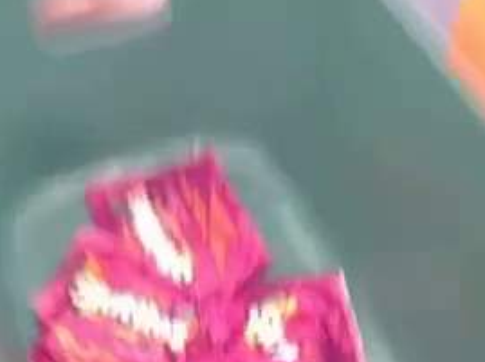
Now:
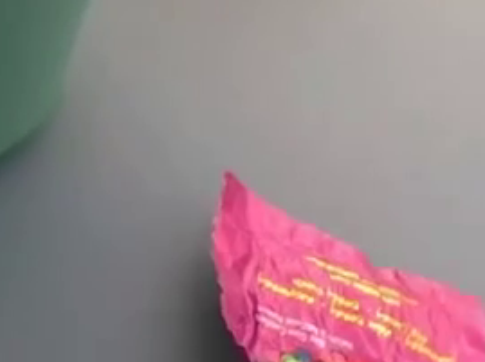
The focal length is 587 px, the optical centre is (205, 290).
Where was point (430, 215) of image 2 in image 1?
out of view
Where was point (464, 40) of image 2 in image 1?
out of view
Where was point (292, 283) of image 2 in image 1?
out of view
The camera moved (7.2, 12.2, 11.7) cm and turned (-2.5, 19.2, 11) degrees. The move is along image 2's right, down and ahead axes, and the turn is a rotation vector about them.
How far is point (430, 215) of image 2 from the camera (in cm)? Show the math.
Match in image 1: out of view, so can't triangulate
Depth ≈ 16.6 cm
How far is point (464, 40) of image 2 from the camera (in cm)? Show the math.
Match in image 1: out of view, so can't triangulate
Depth ≈ 21.2 cm
